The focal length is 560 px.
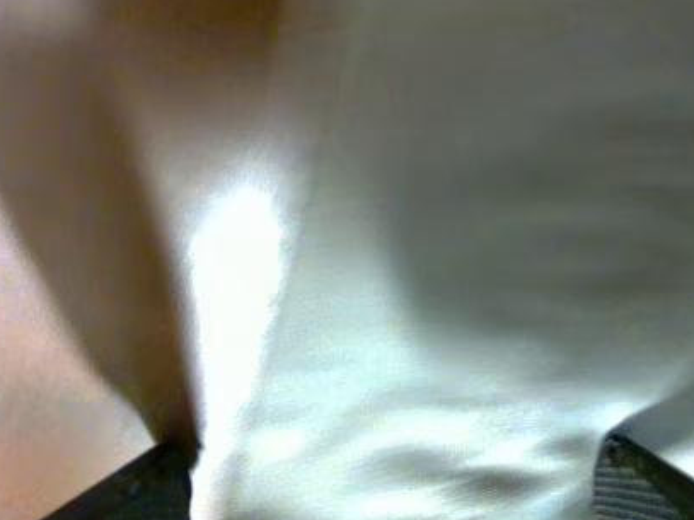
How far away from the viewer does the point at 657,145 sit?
0.065 metres

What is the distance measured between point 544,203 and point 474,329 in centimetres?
2.3

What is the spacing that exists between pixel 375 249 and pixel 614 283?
0.036 m

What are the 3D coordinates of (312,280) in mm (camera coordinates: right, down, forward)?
(-4, 3, 76)

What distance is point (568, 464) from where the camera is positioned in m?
0.105

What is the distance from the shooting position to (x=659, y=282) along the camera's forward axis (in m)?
0.078

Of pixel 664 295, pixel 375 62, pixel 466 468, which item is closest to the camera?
pixel 375 62

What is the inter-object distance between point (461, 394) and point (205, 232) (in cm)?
4.9

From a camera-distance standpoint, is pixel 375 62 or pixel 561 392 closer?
pixel 375 62

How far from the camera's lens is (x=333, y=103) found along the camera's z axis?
0.061 metres

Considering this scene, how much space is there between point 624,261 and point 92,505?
0.078 m

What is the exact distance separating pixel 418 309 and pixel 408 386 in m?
0.017

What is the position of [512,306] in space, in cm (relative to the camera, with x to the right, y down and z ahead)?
(2.4, 0.7, 8.0)

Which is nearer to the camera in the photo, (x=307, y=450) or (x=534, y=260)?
(x=534, y=260)

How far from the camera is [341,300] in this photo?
0.078 metres

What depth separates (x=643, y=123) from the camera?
63 mm

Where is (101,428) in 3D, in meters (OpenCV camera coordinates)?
(-0.040, 0.028, 0.093)

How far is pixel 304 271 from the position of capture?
0.075 metres

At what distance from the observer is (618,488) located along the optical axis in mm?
83

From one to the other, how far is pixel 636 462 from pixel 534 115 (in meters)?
0.053

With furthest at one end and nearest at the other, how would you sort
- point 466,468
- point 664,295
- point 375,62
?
1. point 466,468
2. point 664,295
3. point 375,62

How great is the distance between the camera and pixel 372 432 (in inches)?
3.79

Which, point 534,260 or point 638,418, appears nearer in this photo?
point 534,260
